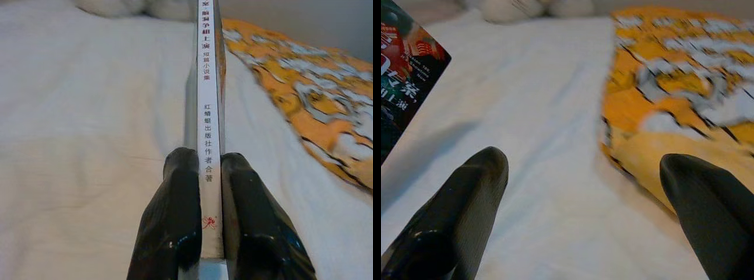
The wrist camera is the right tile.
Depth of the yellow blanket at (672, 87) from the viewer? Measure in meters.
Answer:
Around 0.416m
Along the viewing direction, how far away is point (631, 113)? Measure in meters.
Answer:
Around 0.352m
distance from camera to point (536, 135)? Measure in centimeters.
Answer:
Around 32.9cm
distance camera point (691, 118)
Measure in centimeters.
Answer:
Around 33.5cm
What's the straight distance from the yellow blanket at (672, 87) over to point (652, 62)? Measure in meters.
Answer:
Around 0.128m
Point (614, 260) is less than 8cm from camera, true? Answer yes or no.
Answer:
No
